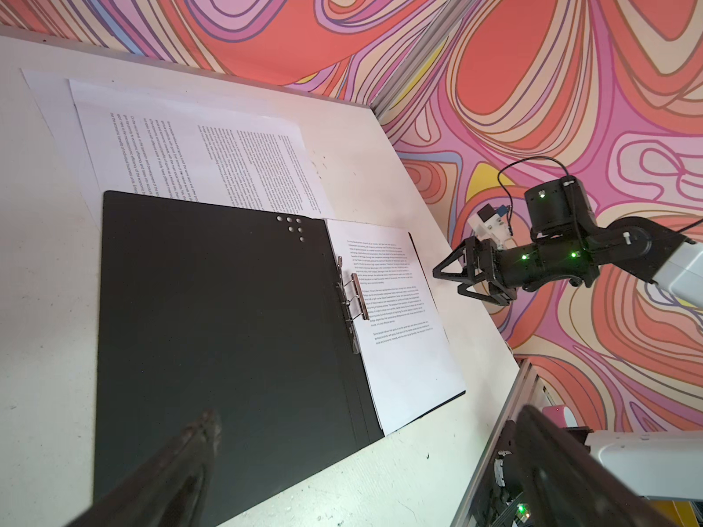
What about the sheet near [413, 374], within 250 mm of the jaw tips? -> no
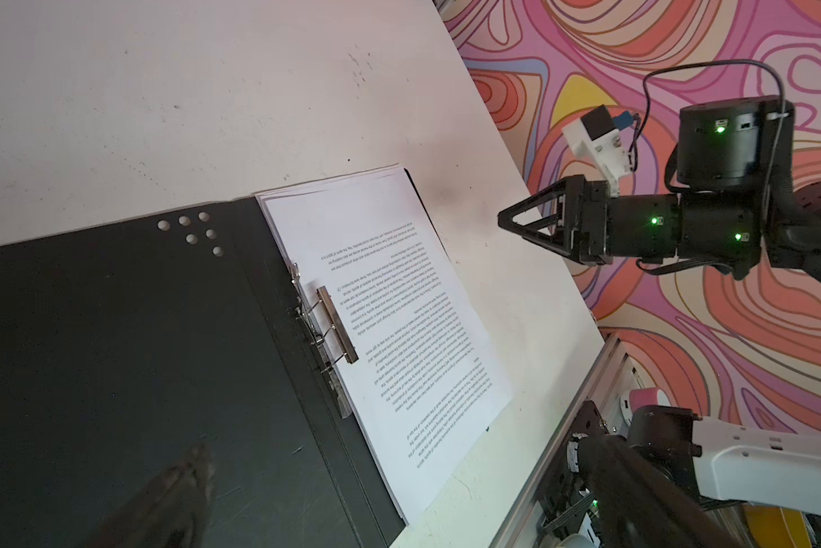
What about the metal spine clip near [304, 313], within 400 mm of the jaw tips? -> yes
